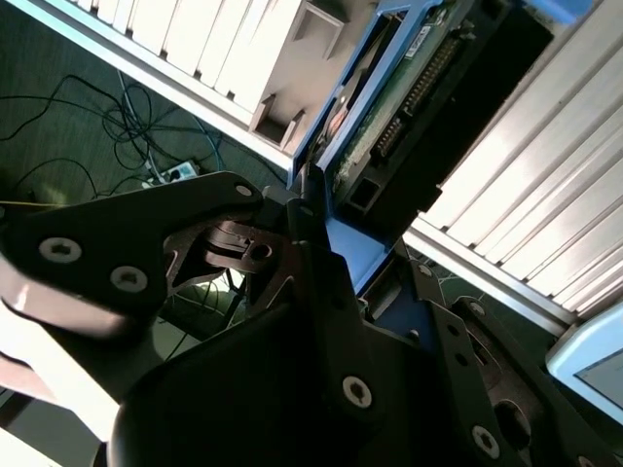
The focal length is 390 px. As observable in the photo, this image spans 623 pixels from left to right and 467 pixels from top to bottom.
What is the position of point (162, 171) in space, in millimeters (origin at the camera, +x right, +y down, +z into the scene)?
(-557, -226, 1445)

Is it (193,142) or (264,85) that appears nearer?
(264,85)

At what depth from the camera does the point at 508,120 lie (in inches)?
14.73

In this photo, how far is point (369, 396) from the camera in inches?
2.68

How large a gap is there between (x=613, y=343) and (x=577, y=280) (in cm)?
8.0

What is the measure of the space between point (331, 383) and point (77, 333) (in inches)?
1.76

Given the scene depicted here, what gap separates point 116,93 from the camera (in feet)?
4.355

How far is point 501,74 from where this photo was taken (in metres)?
0.108

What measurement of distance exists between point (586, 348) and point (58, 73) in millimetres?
1636

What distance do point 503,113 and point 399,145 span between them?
311mm

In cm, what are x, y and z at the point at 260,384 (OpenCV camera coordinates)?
(-0.9, 2.7, 6.8)

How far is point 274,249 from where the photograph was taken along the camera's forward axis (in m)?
0.115

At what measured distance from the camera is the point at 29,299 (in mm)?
63

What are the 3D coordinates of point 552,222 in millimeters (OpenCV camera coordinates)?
(264, -10, 417)

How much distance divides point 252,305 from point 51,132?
1.690 meters

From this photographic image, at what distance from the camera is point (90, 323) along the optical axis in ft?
0.212

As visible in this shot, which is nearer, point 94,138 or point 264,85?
point 264,85

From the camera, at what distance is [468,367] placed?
3.44 inches

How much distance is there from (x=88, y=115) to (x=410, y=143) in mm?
1565

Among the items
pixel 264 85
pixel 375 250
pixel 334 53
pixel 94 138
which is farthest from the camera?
pixel 94 138

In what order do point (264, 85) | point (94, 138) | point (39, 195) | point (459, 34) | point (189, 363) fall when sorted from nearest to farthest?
point (189, 363) → point (459, 34) → point (264, 85) → point (94, 138) → point (39, 195)

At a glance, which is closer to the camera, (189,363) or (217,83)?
(189,363)

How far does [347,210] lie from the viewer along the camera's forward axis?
130mm
